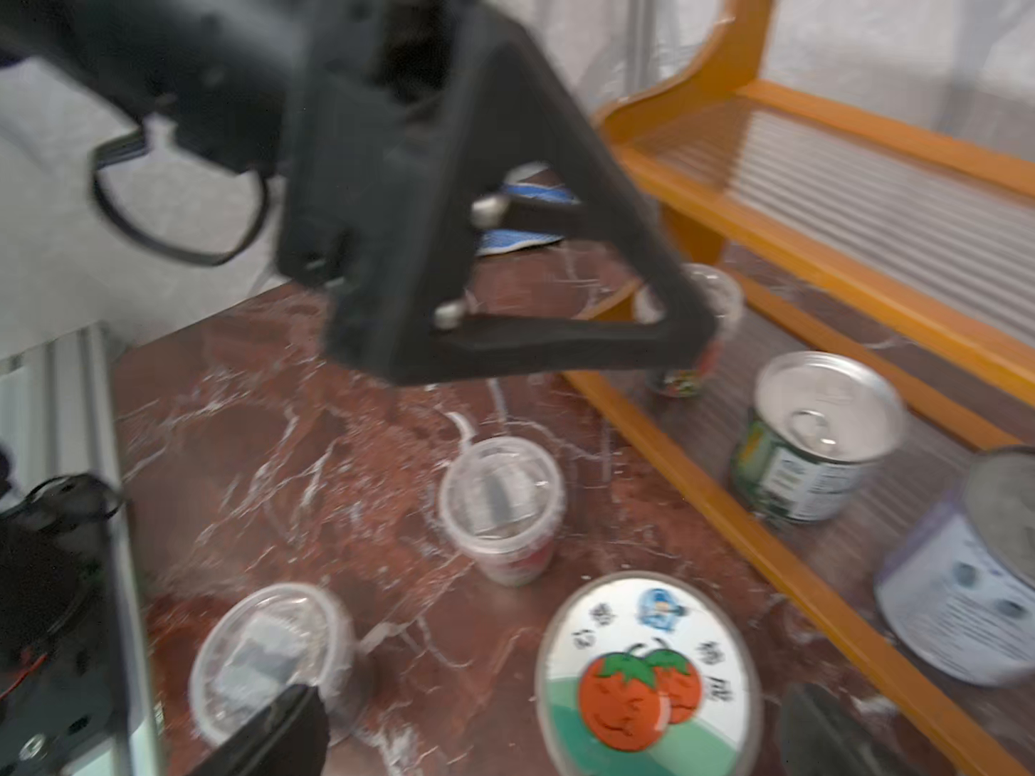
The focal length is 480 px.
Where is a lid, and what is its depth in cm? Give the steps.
Pixel: (648, 683)
Edges: (537, 701), (762, 701)
Size in pixels = 762 - 537 = 225 px
Physical size ≈ 8.3 cm
Depth = focal length × physical size / size in pixels = 480 × 8.3 / 225 = 17.7 cm
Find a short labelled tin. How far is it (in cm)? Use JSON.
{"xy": [828, 413], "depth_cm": 26.4}
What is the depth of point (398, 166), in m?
0.083
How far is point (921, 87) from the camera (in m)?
0.453
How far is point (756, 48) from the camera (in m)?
0.314
